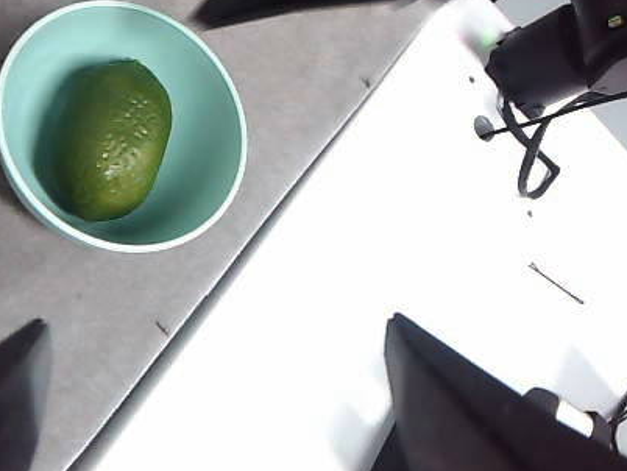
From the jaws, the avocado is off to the left as seen in the photo.
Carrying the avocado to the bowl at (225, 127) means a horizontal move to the right in the frame.
